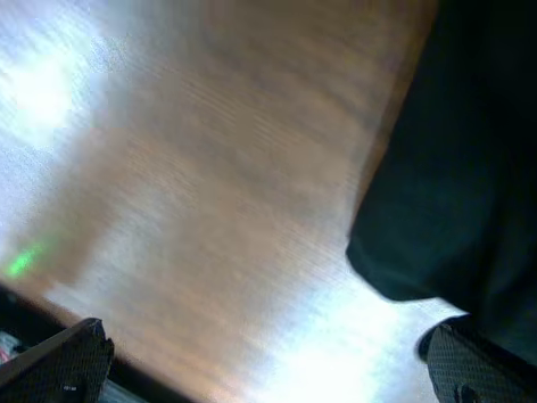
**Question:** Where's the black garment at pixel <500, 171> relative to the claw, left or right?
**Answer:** right

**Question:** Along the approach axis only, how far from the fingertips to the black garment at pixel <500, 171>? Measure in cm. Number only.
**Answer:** 5.1

